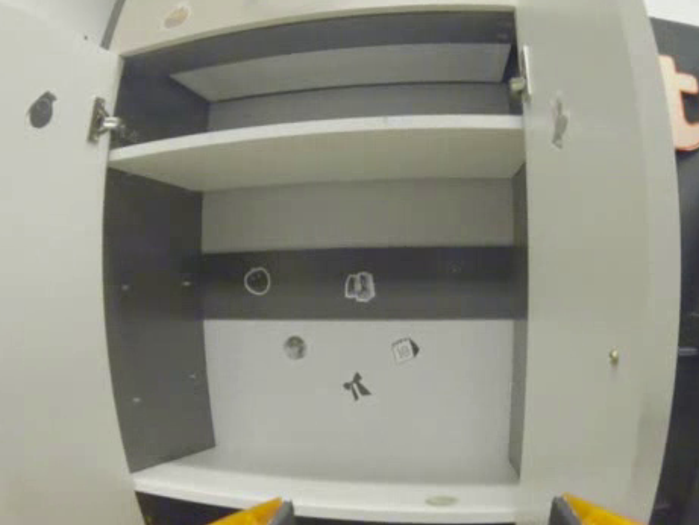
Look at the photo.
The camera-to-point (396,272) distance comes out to 691 millimeters.
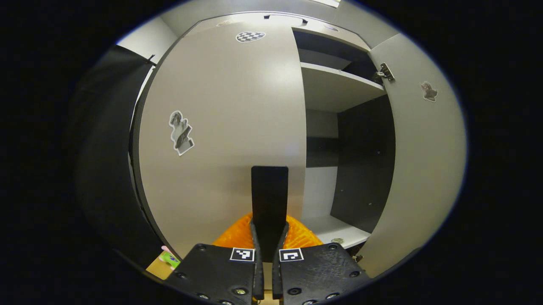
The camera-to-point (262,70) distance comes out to 153 millimeters.
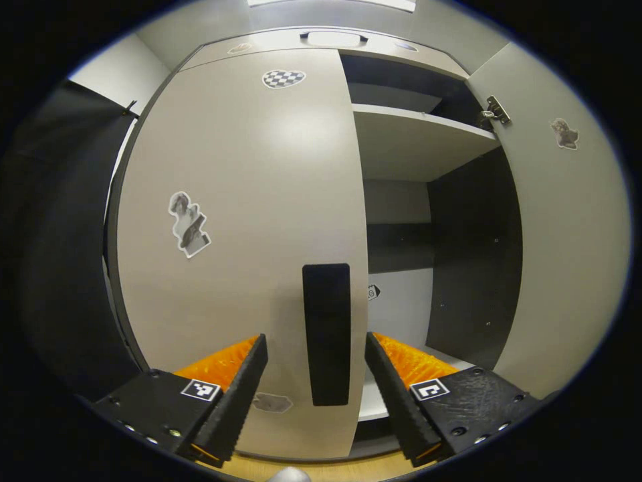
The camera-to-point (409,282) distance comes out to 458 millimeters.
